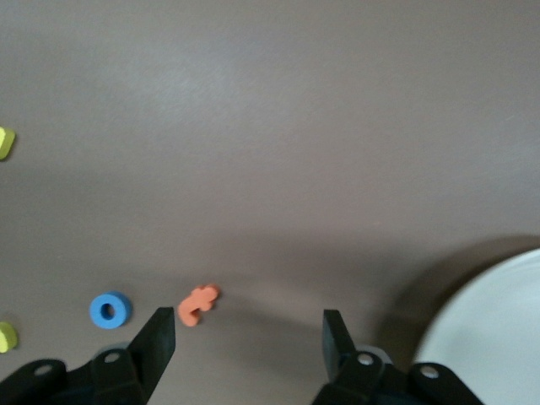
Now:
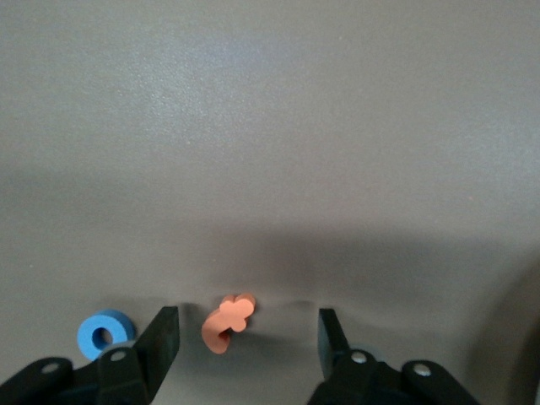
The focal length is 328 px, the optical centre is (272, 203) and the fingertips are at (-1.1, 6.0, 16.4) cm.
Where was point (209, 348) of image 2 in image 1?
[182, 322]
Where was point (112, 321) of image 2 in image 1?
[115, 299]
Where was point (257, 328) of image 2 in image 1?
[221, 309]
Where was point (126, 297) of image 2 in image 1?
[127, 282]
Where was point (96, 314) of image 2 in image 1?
[103, 293]
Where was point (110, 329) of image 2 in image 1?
[113, 305]
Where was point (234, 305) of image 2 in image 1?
[203, 291]
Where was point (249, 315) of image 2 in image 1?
[213, 299]
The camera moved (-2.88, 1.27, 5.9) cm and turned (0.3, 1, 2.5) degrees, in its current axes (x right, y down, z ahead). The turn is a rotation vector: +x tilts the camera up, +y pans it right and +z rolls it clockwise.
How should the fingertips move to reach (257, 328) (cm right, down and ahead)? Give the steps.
Same point in image 1: (221, 309)
Lens distortion: small
Corrected for the turn = (221, 309) rotated by (-0.3, -1, -2.5) degrees = (220, 313)
Disparity in x = 220 − 257 = -37 px
Pixels from centre = 220 − 272 = -52 px
Depth = (focal length × move right − pixels from centre × move ahead) ÷ disparity = (328 × (-2.88) − (-52) × 5.9) ÷ (-37) = (-944.64 − (-306.8)) ÷ (-37) = -637.84 ÷ (-37) = 17.2 cm
Right of the camera = (x − centre x) × depth ÷ focal length = (257 − 272) × 17.2 ÷ 328 = -0.8 cm
Down from the camera = (y − centre y) × depth ÷ focal length = (328 − 203) × 17.2 ÷ 328 = 6.6 cm
From the fingertips = (right, down, depth) − fingertips = (-0.8, 6.6, 17.2) − (-1.1, 6.0, 16.4) = (0.3, 0.6, 0.8) cm
Between the fingers? maybe
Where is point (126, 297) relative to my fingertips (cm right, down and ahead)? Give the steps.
Same point in image 1: (127, 282)
Lens distortion: small
Corrected for the turn = (127, 282) rotated by (-0.3, -1, -2.5) degrees = (124, 291)
Disparity in y = 291 − 297 = -6 px, too small to triangulate
Estimated depth ≈ 16.4 cm
Right of the camera = (x − centre x) × depth ÷ focal length = (126 − 272) × 16.4 ÷ 328 = -7.3 cm
Down from the camera = (y − centre y) × depth ÷ focal length = (297 − 203) × 16.4 ÷ 328 = 4.7 cm
From the fingertips = (right, down, depth) − fingertips = (-7.3, 4.7, 16.4) − (-1.1, 6.0, 16.4) = (-6.2, -1.3, 0.0) cm
Between the fingers? no
